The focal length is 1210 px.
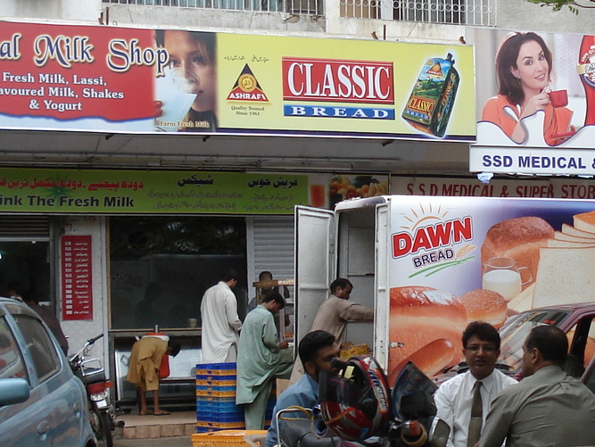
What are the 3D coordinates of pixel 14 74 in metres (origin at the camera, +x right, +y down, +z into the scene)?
(-3.14, -1.66, 14.19)

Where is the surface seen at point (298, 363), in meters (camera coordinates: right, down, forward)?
(0.02, 1.59, 13.84)

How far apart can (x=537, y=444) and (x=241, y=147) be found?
1071cm

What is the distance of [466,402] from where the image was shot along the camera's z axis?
604 centimetres

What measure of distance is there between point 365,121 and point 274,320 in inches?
136

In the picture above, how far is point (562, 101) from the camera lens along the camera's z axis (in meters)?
15.7

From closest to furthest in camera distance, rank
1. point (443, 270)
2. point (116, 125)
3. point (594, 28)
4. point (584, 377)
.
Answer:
point (584, 377)
point (443, 270)
point (116, 125)
point (594, 28)

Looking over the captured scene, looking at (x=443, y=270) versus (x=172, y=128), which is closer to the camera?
(x=443, y=270)

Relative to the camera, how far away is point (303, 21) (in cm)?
1683

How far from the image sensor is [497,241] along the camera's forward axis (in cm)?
1203

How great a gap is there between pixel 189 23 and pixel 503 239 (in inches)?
249

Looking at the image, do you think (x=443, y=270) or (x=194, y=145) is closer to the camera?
(x=443, y=270)

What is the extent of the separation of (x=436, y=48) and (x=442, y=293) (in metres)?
4.49

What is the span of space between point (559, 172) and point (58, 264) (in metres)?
6.62

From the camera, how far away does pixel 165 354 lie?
644 inches

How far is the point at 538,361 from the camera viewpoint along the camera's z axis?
18.6 feet

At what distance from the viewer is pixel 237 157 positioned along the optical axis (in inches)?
636

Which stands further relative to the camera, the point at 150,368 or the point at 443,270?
the point at 150,368

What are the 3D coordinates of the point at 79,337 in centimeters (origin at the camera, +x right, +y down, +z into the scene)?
(-280, 149, 1622)

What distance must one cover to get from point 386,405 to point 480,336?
73 centimetres

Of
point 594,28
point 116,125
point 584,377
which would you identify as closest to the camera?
point 584,377

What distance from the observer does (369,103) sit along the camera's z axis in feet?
49.2

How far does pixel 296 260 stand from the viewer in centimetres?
1292
